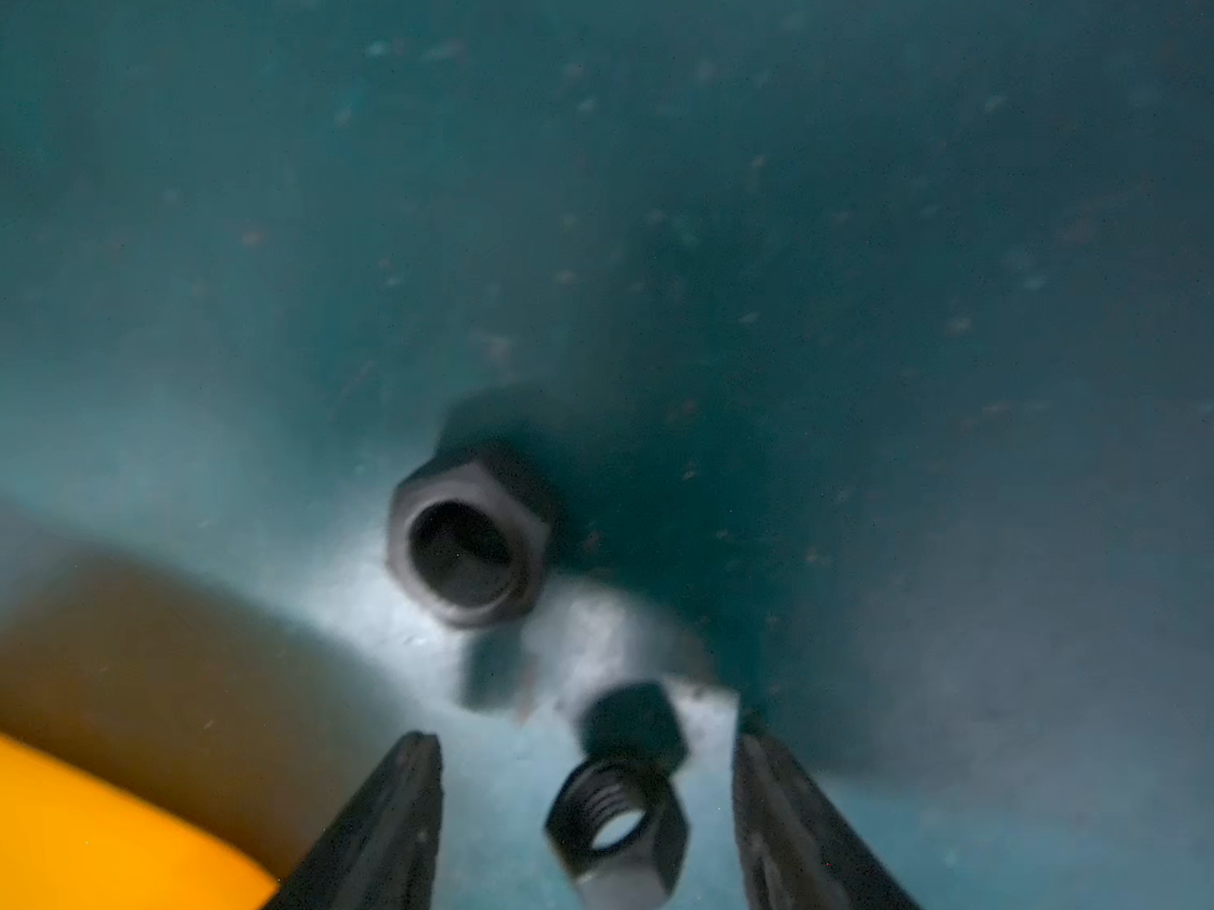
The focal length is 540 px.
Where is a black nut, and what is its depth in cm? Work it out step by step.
Position in the image: (620, 875)
Edges: (562, 865), (680, 806)
Apparent size = √((680 - 562)² + (865 - 806)²) = 132 px
True size ≈ 2.2 cm
Distance = focal length · true size / apparent size = 540 · 2.2 / 132 = 9.0 cm
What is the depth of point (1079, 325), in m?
0.071
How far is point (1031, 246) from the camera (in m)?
0.070
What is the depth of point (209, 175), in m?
0.087
